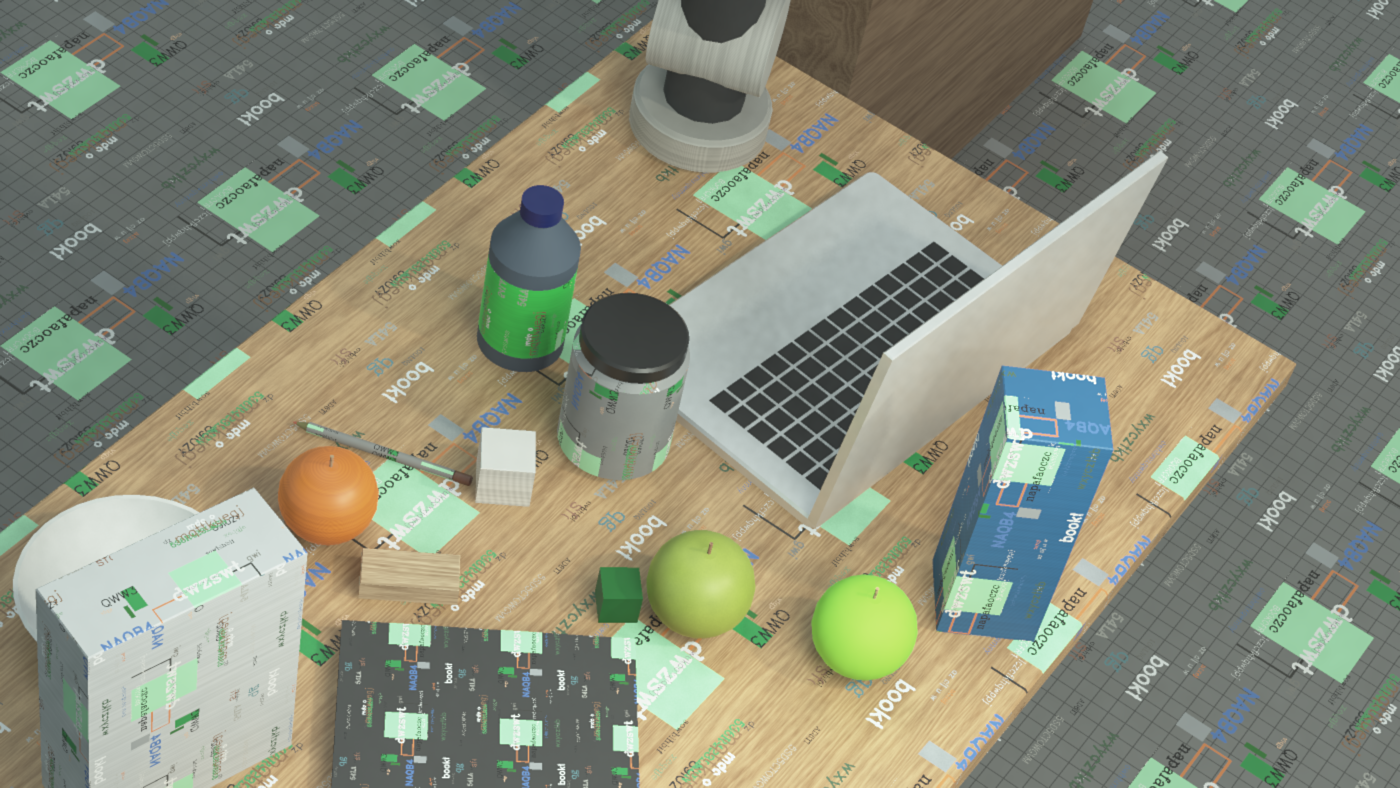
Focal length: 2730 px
Operator: Tell me how far it is between the jar at (624,386) and the block at (505,467). Roughly is fine.
Robot: 0.1 meters
Operator: Tell me how far it is between the spot at (1290,195) and the pen at (386,453). Roughly is fine.
Robot: 1.8 meters
Operator: Tell me how far it is between the spot at (854,679) and the spot at (1069,593). Roughly is fine.
Robot: 0.2 meters
Operator: Tell me how far it is between the spot at (969,164) and the spot at (704,0). Roughly is fine.
Robot: 1.3 meters
